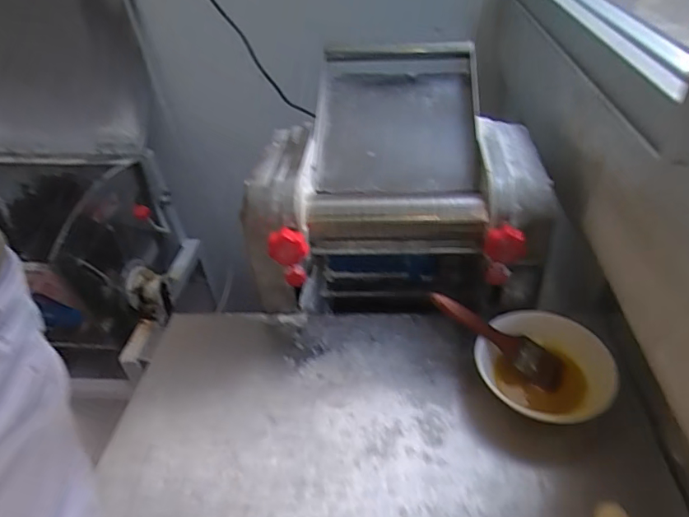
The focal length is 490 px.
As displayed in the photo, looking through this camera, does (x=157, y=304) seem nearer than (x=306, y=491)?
No

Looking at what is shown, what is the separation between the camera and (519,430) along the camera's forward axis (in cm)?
52.9

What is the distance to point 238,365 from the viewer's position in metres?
0.63

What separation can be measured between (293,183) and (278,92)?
1.227 feet

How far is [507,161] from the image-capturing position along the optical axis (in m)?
0.59

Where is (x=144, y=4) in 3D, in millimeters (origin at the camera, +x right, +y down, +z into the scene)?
(-360, -459, 907)

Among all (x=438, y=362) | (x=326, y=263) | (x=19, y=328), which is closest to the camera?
(x=19, y=328)

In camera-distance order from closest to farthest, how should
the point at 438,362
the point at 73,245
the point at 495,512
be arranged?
the point at 495,512, the point at 438,362, the point at 73,245

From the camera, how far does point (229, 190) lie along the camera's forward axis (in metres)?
1.20

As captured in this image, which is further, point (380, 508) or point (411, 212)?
point (411, 212)

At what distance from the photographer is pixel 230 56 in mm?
889

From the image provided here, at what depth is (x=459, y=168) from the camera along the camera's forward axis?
72.2 centimetres

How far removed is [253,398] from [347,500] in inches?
6.79

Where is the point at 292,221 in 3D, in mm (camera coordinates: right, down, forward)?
(-60, -43, 571)

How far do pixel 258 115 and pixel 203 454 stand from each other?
25.80 inches

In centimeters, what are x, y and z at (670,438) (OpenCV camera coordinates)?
(33.4, 18.5, 47.6)

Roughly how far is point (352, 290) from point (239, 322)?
7.22 inches

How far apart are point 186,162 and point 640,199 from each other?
1.03m

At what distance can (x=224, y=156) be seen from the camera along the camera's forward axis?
3.714 feet

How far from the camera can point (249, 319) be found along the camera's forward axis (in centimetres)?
67.4

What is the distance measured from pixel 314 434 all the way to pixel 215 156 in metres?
0.79

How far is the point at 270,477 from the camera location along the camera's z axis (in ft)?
1.68
